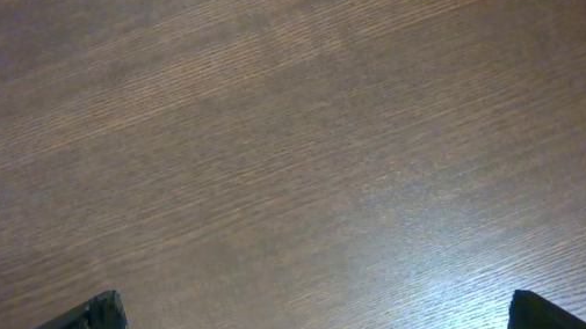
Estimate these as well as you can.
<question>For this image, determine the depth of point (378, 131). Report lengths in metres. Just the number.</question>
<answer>0.293</answer>
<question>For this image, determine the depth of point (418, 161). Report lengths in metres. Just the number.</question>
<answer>0.293</answer>
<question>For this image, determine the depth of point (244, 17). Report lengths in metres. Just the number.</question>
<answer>0.292</answer>
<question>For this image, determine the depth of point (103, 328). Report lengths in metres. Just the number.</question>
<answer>0.086</answer>
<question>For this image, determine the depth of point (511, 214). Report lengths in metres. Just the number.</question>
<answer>0.295</answer>
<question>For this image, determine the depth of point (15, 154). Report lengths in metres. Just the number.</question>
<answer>0.283</answer>
